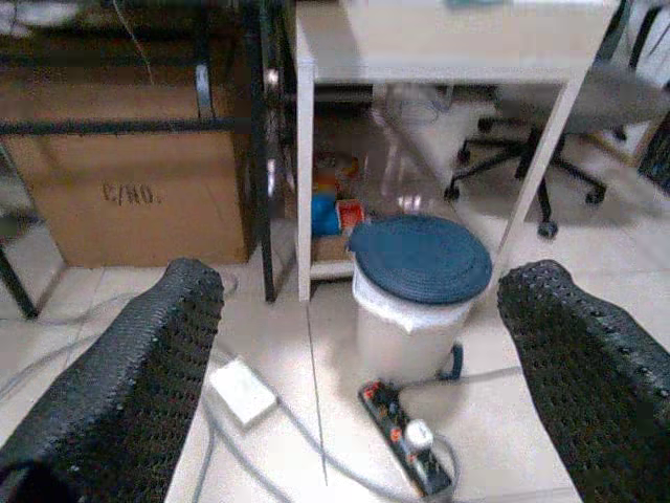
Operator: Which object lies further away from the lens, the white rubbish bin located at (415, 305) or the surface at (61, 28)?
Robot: The surface at (61, 28)
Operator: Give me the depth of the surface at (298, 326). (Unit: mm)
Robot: Approximately 1030 mm
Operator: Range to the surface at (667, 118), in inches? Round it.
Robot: Approximately 61 in
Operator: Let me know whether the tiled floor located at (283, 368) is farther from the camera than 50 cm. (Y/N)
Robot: Y
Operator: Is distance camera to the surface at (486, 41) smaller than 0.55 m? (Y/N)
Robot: N
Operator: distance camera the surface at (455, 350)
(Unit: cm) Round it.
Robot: Approximately 96 cm
